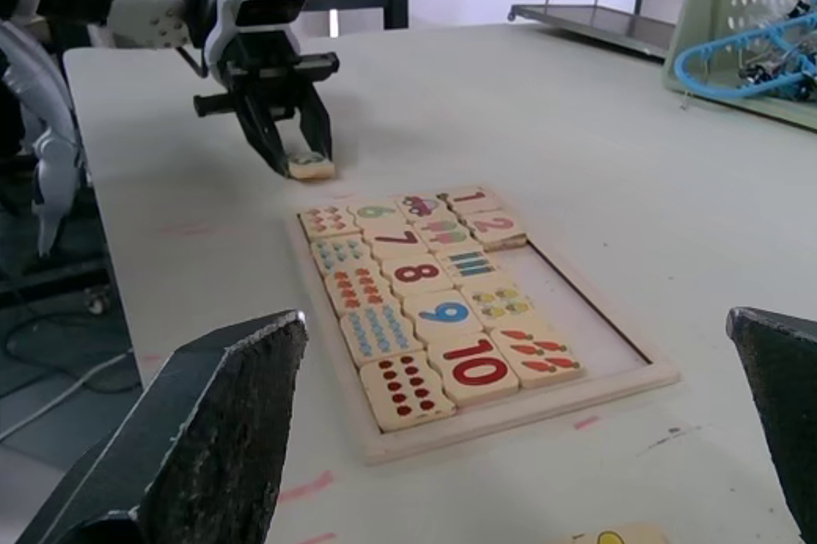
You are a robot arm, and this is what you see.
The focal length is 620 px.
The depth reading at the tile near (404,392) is twenty-three centimetres.
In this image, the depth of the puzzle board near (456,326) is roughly twenty-six centimetres.
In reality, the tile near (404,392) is three centimetres wide.
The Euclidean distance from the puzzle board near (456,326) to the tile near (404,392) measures five centimetres.
